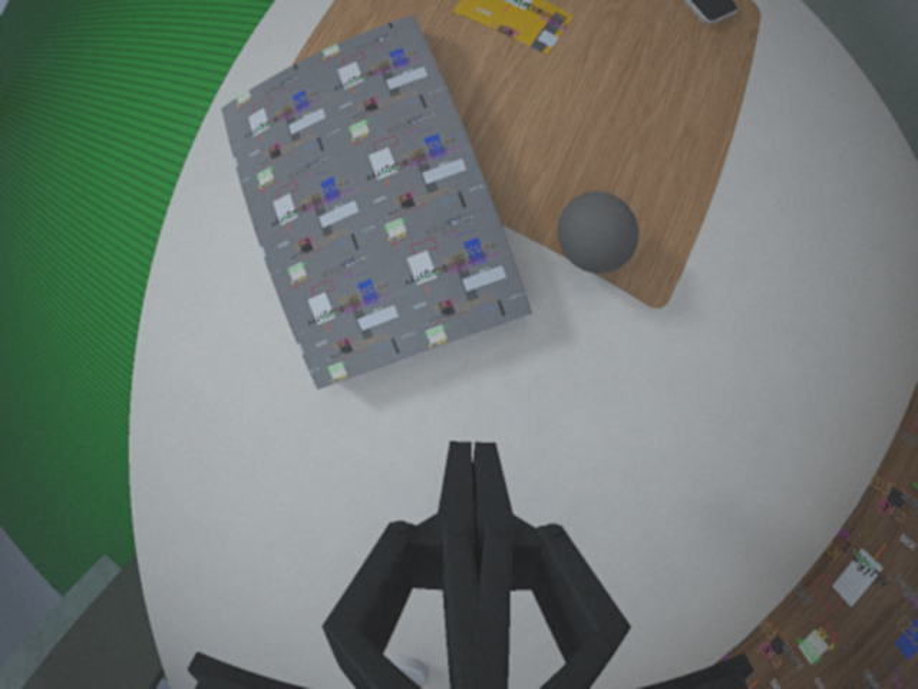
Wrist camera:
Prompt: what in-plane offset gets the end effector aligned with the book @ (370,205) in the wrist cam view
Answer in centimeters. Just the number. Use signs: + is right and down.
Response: -6.6, -11.3

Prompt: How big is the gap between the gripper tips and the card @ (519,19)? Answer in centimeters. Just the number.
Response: 32.2

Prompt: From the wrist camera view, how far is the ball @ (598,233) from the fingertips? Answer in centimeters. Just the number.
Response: 15.4

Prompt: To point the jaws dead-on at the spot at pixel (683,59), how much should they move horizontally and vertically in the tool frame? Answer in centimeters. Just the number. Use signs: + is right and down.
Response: +19.1, -27.0

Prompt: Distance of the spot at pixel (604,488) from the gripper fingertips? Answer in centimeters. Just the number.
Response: 22.8

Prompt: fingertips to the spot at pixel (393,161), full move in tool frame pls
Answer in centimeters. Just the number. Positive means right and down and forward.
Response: -5.1, -14.3, +12.3

